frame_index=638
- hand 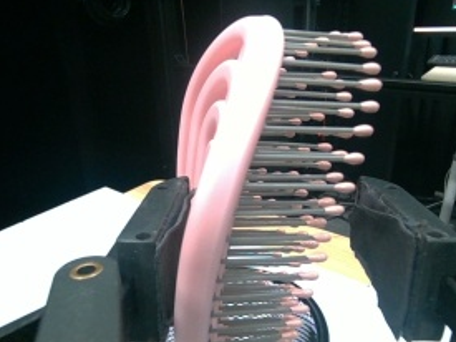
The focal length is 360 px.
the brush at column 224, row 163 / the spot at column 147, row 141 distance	1.4 meters
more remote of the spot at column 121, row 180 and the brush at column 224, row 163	the spot at column 121, row 180
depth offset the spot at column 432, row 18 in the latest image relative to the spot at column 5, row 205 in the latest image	0.2 meters
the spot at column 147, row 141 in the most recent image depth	1.5 meters
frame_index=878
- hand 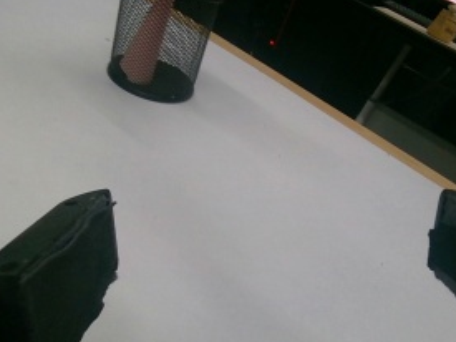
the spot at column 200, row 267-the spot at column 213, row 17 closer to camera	the spot at column 200, row 267
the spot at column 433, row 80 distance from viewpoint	1.6 meters
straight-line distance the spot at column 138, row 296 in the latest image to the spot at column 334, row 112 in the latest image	0.4 meters
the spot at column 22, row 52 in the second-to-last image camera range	1.0 meters
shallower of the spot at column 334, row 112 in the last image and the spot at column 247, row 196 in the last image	the spot at column 247, row 196 in the last image
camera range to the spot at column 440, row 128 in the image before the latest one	1.7 meters
